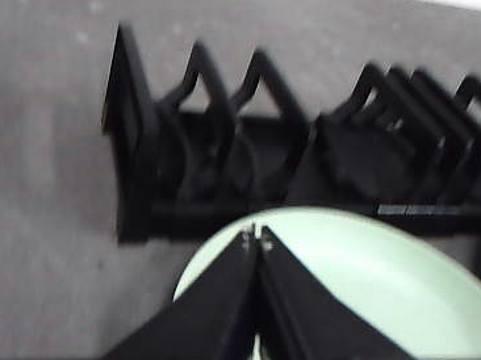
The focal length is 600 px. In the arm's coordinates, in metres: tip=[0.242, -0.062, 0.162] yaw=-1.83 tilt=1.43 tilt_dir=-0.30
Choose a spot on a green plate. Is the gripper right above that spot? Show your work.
Green plate: at (390, 289)
Where the gripper would land: below the picture
Gap right in the picture ≈ 0.126 m
Gap up in the picture ≈ 0.166 m
Picture right, in the arm's axes = (cos(yaw), sin(yaw)) = (cos(-1.83), sin(-1.83)) = (-0.256, -0.967)
Picture up, in the arm's axes = (-sin(yaw), cos(yaw)) = (0.967, -0.256)
Move = gap right · picture right + gap up · picture up = 0.126 · (-0.256, -0.967) + 0.166 · (0.967, -0.256) = (0.128, -0.164) m
Goal = tip + move = (0.242, -0.062) + (0.128, -0.164) = (0.370, -0.226) m
Length of the move = √(0.128² + (-0.164)²) = 0.208 m
Lined up (within 0.02 m)? 0.208 ≥ 0.02, so no
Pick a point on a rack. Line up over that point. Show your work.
Rack: at (377, 151)
Where the gripper would land: below the picture
Gap right in the picture ≈ 0.128 m
Gap up in the picture ≈ 0.278 m
Picture right, in the arm's axes = (cos(yaw), sin(yaw)) = (cos(-1.83), sin(-1.83)) = (-0.256, -0.967)
Picture up, in the arm's axes = (-sin(yaw), cos(yaw)) = (0.967, -0.256)
Move = gap right · picture right + gap up · picture up = 0.128 · (-0.256, -0.967) + 0.278 · (0.967, -0.256) = (0.236, -0.195) m
Goal = tip + move = (0.242, -0.062) + (0.236, -0.195) = (0.478, -0.257) m
Length of the move = √(0.236² + (-0.195)²) = 0.306 m
Already lined up (within 0.02 m)? 0.306 ≥ 0.02, so no
